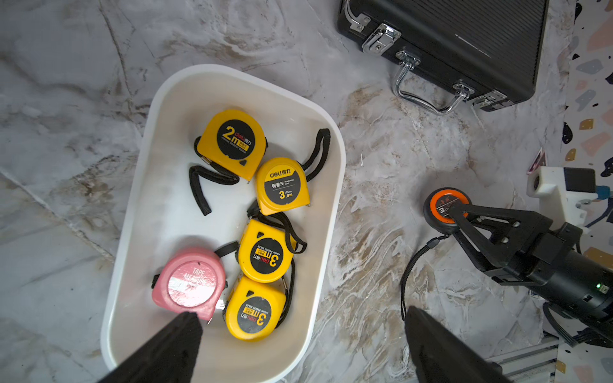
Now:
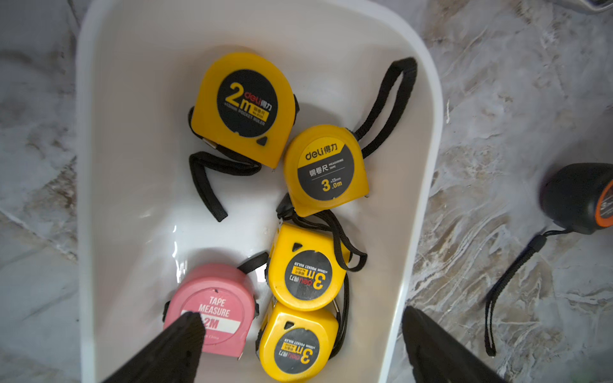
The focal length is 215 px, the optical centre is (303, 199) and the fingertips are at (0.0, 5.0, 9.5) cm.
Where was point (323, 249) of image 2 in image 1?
[278, 238]
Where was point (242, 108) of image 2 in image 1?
[232, 141]
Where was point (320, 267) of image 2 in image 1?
[275, 250]
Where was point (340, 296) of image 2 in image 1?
[288, 275]
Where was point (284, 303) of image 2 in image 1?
[248, 275]
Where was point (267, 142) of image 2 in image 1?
[246, 163]
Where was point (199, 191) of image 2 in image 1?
[193, 192]
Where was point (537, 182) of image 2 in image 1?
[419, 209]
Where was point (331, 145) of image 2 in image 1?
[287, 170]
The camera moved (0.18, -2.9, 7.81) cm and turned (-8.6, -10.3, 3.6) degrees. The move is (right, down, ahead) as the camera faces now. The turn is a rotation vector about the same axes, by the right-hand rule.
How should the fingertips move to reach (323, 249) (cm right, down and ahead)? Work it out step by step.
In image 1: (278, 238)
Lens distortion: small
Corrected for the turn = (278, 238) rotated by (8.6, 10.3, -3.6) degrees = (318, 205)
Parallax in y = 205 − 249 = -44 px
Pixels from centre = 205 − 199 = 6 px
Depth = (focal length × move down − pixels from centre × move ahead) / parallax = (215 × (-2.9) − 6 × 7.81) / (-44) = (-623.5 − 46.86) / (-44) = -670.36 / (-44) = 15.2 cm
Right of the camera ≈ 1.5 cm
Down from the camera ≈ 3.3 cm
From the fingertips = (right, down, depth) − fingertips = (1.5, 3.3, 15.2) − (0.0, 5.0, 9.5) = (1.5, -1.7, 5.7) cm
Would closing now pinch that exact spot? no
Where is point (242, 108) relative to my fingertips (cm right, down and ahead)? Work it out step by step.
In image 1: (232, 141)
Lens distortion: small
Corrected for the turn = (232, 141) rotated by (8.6, 10.3, -3.6) degrees = (266, 112)
Parallax in x = 266 − 242 = 24 px
Pixels from centre = 266 − 303 = -37 px
Depth = (focal length × move right − pixels from centre × move ahead) / parallax = (215 × 0.18 − (-37) × 7.81) / 24 = (38.7 − (-288.97)) / 24 = 327.67 / 24 = 13.7 cm
Right of the camera ≈ -3.9 cm
Down from the camera ≈ -5.5 cm
From the fingertips = (right, down, depth) − fingertips = (-3.9, -5.5, 13.7) − (0.0, 5.0, 9.5) = (-3.9, -10.5, 4.2) cm
Would closing now pinch that exact spot? no
